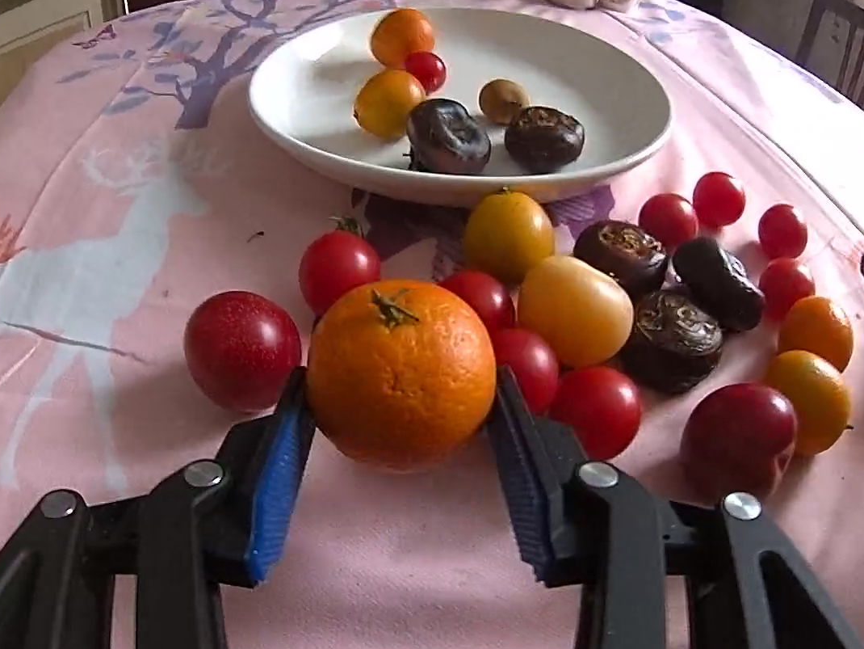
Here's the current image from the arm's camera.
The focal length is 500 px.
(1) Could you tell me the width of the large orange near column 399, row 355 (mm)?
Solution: 41mm
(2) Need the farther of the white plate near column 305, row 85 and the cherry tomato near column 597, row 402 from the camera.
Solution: The white plate
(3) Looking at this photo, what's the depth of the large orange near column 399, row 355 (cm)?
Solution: 10.0cm
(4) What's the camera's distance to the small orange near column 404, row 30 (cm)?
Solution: 31.9cm
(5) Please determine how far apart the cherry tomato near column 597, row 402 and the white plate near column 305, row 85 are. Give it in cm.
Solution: 26.8cm
